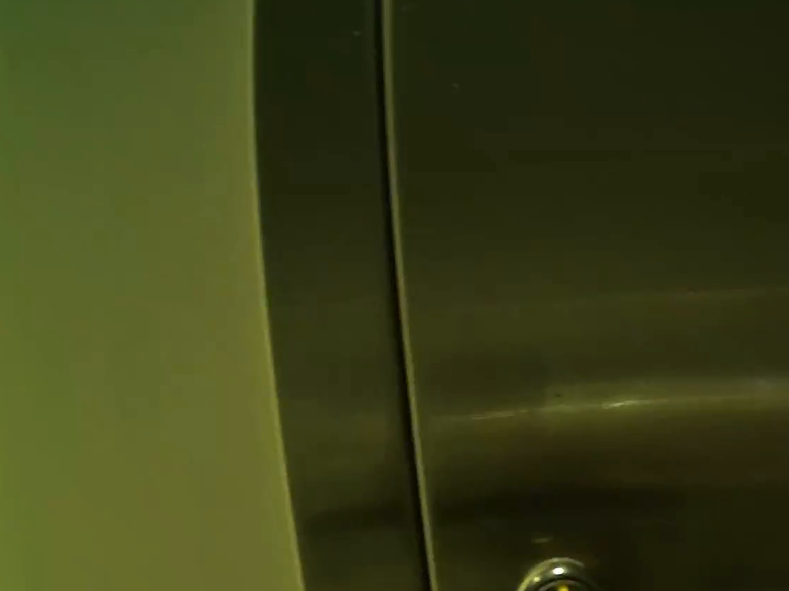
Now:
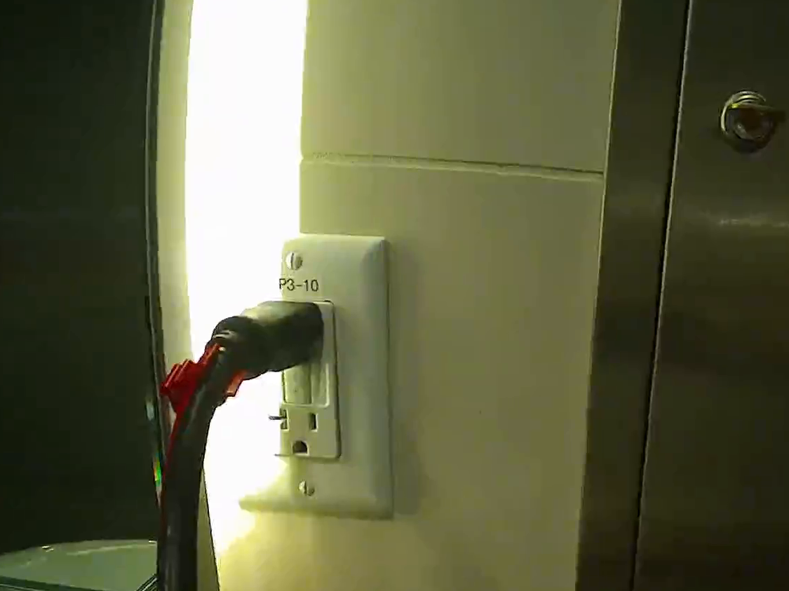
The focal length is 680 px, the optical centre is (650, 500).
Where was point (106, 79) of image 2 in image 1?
out of view
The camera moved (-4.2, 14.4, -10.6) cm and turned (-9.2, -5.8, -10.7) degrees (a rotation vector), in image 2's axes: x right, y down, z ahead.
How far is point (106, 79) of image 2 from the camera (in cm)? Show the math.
Same point in image 1: out of view, so can't triangulate
Depth by eye ≈ 18.5 cm
